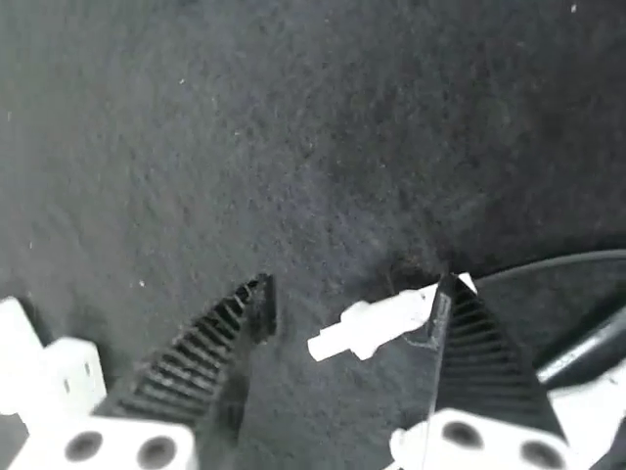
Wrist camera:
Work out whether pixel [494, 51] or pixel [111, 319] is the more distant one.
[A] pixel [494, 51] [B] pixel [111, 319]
B
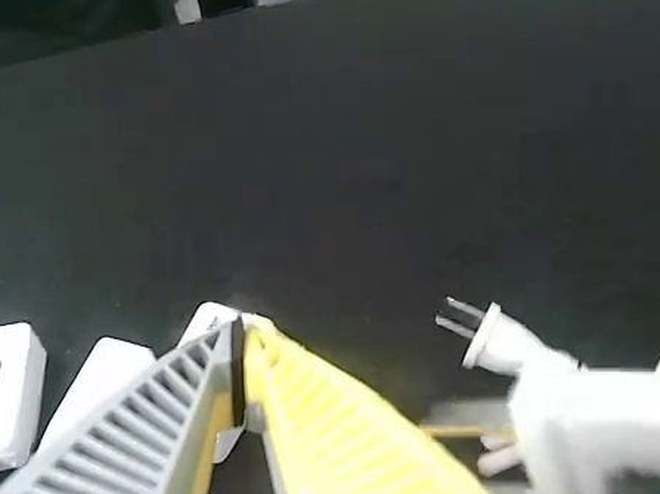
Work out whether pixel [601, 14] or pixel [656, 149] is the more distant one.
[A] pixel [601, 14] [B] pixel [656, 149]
A
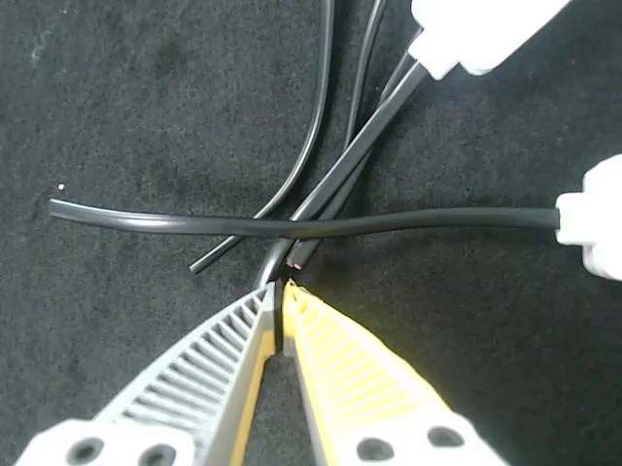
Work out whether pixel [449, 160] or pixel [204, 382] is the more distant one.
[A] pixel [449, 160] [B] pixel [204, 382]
A
